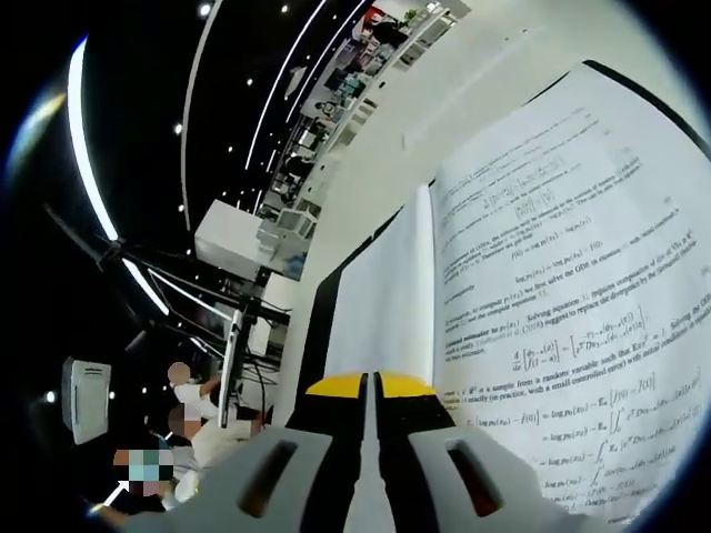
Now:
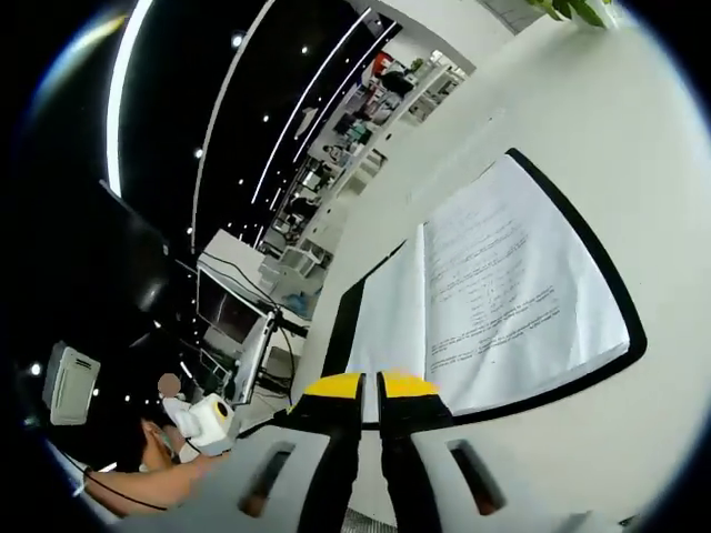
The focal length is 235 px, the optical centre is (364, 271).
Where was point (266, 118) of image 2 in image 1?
[249, 81]
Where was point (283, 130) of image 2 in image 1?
[271, 92]
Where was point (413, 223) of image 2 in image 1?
[413, 184]
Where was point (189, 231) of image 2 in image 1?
[181, 209]
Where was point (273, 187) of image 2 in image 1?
[267, 149]
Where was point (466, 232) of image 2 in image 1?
[538, 220]
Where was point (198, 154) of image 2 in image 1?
[178, 130]
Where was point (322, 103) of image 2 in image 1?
[311, 61]
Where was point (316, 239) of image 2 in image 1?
[312, 198]
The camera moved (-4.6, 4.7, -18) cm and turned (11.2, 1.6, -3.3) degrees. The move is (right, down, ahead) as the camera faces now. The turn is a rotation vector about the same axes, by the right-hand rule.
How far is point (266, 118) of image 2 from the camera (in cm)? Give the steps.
In image 1: (249, 81)
Lens distortion: too large to triangulate
Estimated depth ≈ 342.4 cm
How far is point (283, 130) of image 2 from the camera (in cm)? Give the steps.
In image 1: (271, 92)
Lens distortion: too large to triangulate
Estimated depth ≈ 429.0 cm
